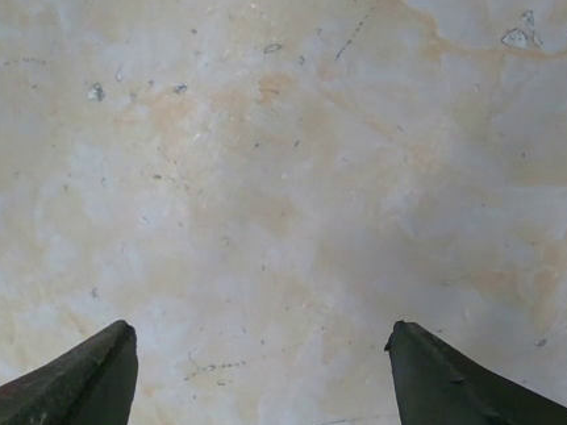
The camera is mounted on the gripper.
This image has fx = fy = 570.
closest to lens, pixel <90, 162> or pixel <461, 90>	pixel <461, 90>
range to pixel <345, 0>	21cm
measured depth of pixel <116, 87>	25cm
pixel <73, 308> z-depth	27cm
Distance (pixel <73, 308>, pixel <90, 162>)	7cm
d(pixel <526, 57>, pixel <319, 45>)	7cm
